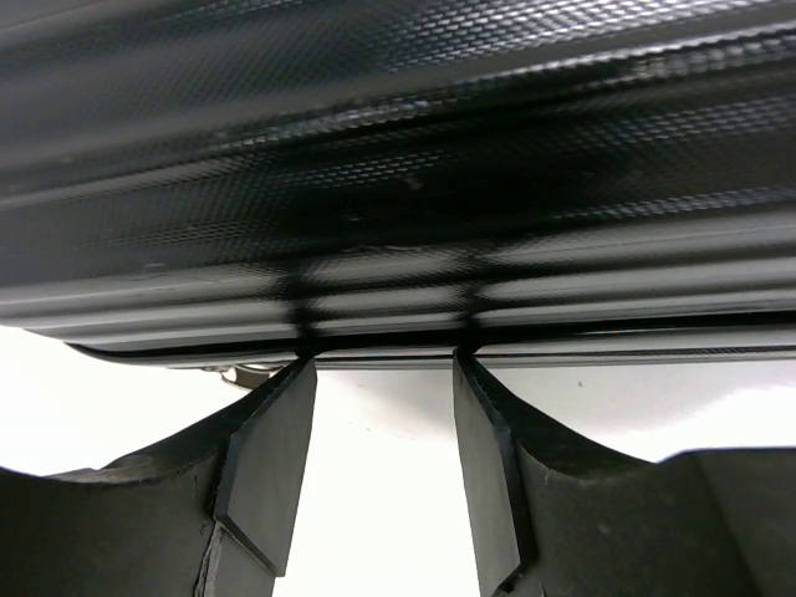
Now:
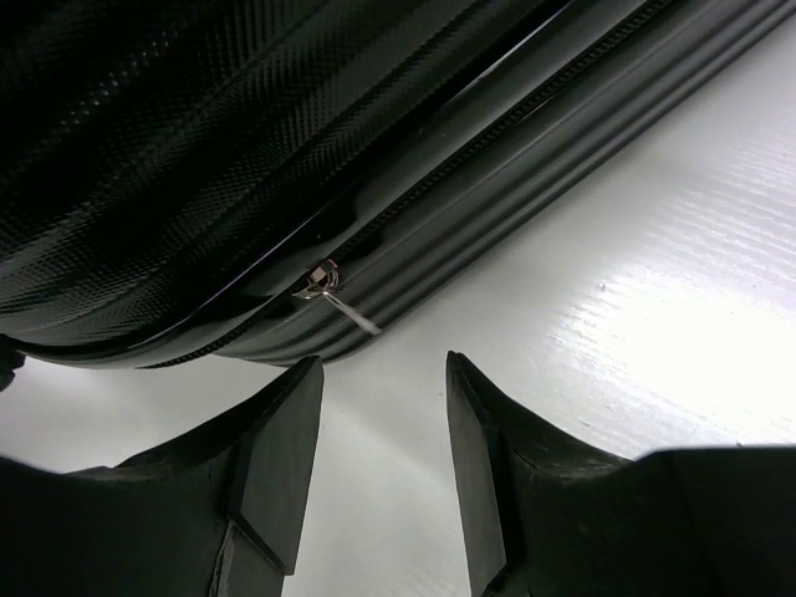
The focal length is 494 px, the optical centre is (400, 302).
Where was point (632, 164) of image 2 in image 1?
hidden
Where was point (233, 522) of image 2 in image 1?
on the gripper
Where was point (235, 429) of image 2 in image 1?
on the gripper
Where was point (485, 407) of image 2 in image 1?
on the gripper
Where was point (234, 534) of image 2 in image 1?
on the gripper
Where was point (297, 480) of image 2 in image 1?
on the gripper
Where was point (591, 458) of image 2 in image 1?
on the gripper
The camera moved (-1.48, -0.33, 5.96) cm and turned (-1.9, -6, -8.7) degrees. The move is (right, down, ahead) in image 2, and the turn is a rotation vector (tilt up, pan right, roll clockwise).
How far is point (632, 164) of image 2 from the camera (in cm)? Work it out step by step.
Match in image 1: hidden, so can't triangulate
Depth by eye ≈ 22.5 cm
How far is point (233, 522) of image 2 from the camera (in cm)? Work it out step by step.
Match in image 1: it moves with the camera, so can't triangulate
Depth by eye ≈ 7.4 cm
